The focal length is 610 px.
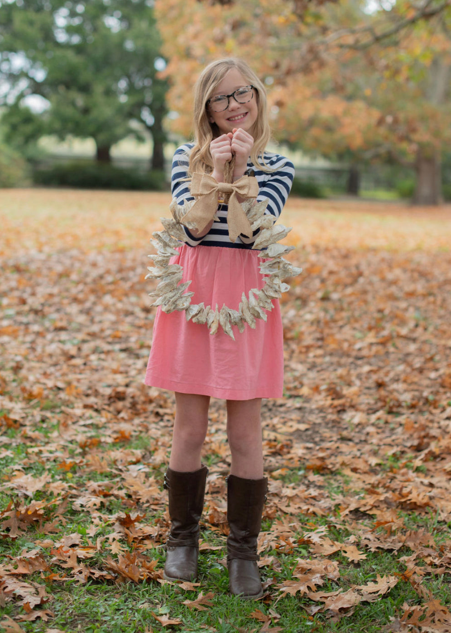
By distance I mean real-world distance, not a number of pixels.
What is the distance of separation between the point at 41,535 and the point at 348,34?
8.35 m

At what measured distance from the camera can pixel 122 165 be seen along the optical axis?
35177mm

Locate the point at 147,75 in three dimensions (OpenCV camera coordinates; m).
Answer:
(-3.82, -11.82, 29.89)

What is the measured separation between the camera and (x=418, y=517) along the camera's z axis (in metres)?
3.02

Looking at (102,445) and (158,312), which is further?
(102,445)

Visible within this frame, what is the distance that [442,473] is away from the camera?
347 cm

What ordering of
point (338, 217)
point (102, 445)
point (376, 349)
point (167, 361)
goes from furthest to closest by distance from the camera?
point (338, 217) → point (376, 349) → point (102, 445) → point (167, 361)

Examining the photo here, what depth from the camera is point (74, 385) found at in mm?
4540

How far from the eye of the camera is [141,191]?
1170 inches

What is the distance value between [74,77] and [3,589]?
1168 inches

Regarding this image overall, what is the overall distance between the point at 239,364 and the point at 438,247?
422 inches

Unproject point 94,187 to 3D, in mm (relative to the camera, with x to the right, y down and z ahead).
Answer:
(-6398, -6321, 29806)

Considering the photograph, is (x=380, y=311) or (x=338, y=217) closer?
(x=380, y=311)

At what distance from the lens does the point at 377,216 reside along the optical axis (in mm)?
19790

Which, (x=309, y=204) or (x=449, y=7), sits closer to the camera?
(x=449, y=7)

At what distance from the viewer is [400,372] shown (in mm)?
5074

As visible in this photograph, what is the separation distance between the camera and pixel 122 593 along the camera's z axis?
7.87 ft

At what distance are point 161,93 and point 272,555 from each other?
29682 mm

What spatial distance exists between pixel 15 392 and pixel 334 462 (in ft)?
7.54

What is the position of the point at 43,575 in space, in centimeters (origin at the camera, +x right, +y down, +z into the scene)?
(-72, 102, 241)

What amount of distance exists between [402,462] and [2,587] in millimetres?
2322

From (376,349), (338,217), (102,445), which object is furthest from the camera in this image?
(338,217)

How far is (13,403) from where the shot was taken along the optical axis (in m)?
4.13
